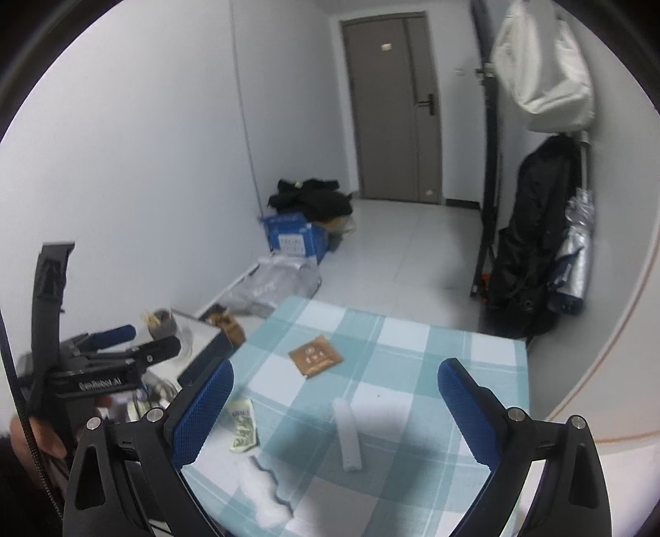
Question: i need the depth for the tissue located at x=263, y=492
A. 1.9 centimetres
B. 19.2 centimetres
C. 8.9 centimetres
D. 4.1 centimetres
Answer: B. 19.2 centimetres

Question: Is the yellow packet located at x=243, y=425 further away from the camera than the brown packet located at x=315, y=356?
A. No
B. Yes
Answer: A. No

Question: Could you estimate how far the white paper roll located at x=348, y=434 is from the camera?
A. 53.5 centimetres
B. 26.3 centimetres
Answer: B. 26.3 centimetres

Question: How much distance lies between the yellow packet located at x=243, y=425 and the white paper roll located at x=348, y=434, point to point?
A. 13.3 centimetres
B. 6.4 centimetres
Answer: A. 13.3 centimetres

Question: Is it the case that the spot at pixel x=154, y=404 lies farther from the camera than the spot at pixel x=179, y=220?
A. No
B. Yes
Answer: A. No

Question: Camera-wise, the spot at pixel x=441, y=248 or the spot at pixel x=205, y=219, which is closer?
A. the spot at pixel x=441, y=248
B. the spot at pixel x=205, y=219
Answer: B. the spot at pixel x=205, y=219

